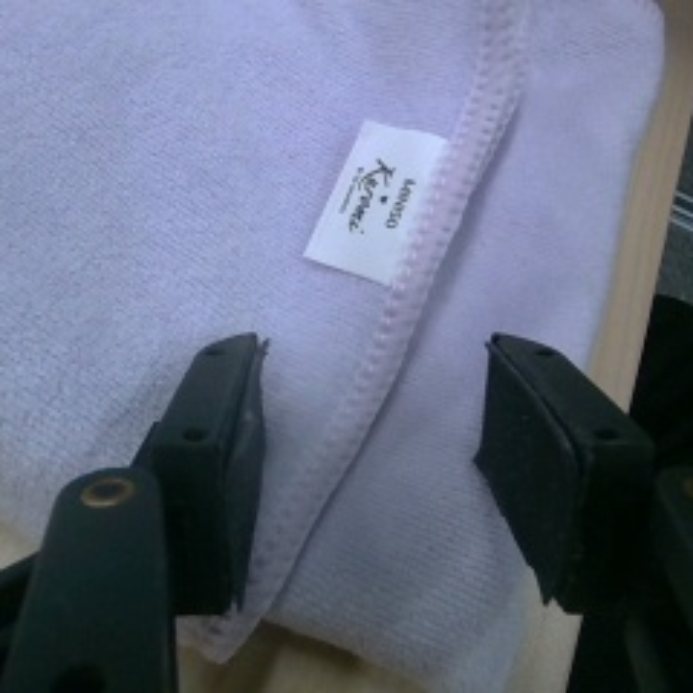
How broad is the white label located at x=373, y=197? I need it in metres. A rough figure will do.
0.02
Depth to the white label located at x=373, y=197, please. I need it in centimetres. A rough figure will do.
14
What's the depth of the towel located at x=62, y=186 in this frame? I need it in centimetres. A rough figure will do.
12
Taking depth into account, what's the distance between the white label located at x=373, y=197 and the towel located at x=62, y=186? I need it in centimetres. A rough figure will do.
6
